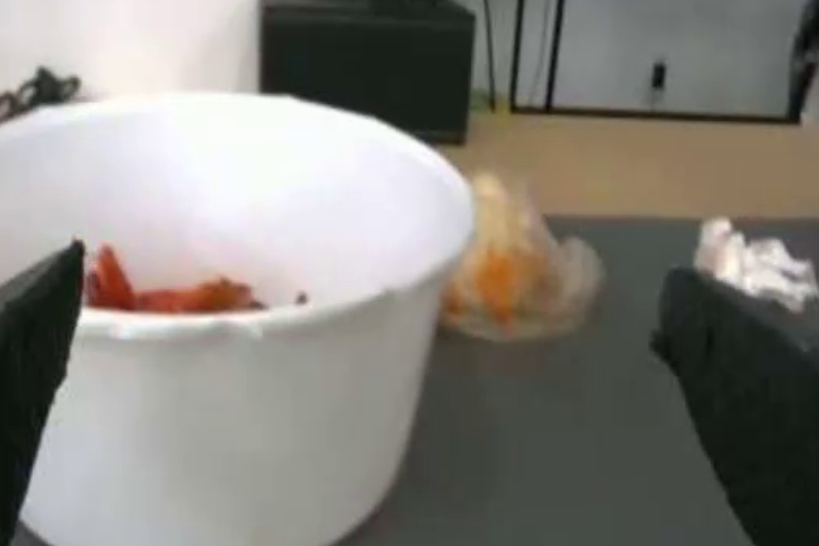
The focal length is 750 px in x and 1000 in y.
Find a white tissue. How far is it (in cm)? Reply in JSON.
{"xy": [760, 268], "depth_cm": 47.0}
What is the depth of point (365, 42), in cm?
68.1
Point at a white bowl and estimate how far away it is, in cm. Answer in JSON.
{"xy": [216, 447], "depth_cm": 24.6}
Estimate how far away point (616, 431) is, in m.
0.367
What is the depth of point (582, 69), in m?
2.995
